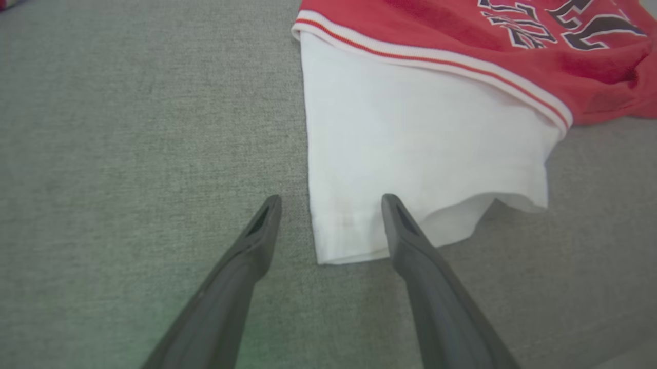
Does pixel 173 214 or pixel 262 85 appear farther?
pixel 262 85

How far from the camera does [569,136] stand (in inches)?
5.96

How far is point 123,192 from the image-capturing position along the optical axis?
0.323 feet

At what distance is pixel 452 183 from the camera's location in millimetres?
114

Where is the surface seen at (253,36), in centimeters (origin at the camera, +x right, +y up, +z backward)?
(-4.4, 9.6, -14.6)

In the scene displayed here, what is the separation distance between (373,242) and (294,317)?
0.044 metres

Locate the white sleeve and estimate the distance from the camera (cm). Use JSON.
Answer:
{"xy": [410, 143], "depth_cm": 12.5}

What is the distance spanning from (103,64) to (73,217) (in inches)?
3.36

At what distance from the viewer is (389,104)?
0.434 ft

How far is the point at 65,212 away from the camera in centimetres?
9.2

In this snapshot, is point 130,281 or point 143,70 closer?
point 130,281

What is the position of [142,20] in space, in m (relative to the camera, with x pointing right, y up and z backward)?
(-0.112, 0.106, -0.143)

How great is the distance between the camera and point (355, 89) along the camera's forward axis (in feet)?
0.444

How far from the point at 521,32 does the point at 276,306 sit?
0.243 meters

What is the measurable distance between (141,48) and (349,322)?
6.86 inches

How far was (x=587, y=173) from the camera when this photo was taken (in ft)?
0.462

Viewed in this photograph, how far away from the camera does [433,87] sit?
136mm

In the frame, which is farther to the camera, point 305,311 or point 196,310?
point 305,311
